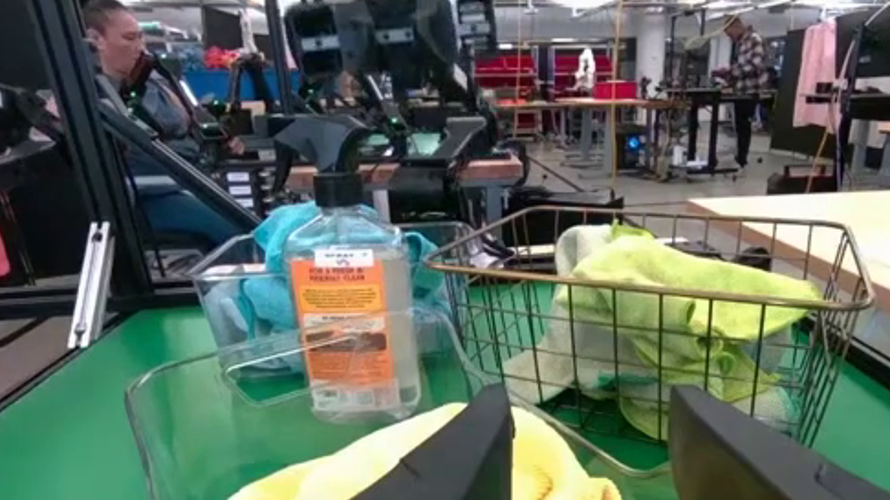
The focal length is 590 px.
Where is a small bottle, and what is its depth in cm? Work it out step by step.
Location: (343, 250)
Edges: (330, 173), (376, 418)
Size in the image = sqrt((376 - 330)^2 + (418 - 173)^2) = 249 px
Real size ≈ 18.1 cm
Distance from the camera = focal length * real size / size in the image = 590 * 18.1 / 249 = 42.9 cm
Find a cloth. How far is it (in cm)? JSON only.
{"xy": [819, 46], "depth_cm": 444.9}
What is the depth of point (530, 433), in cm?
23.5
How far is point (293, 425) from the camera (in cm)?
44.2
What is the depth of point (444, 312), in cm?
52.6
